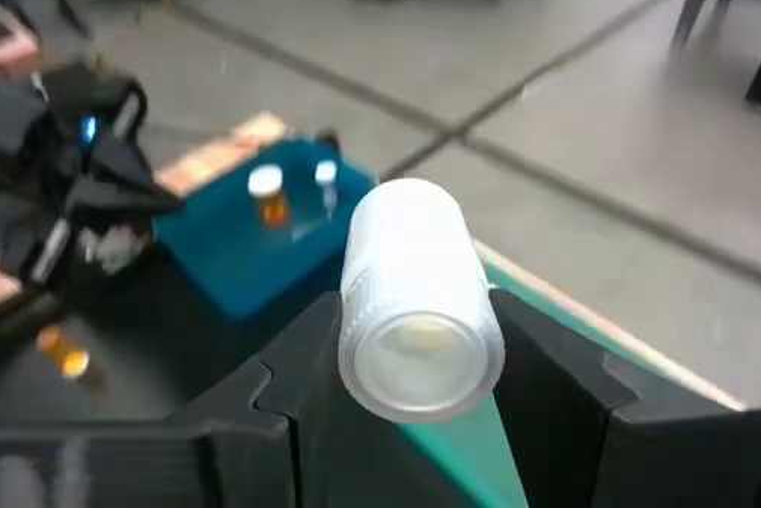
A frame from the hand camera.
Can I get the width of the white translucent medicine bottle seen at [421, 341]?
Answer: 1.1 inches
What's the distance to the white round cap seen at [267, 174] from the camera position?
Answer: 27.4 inches
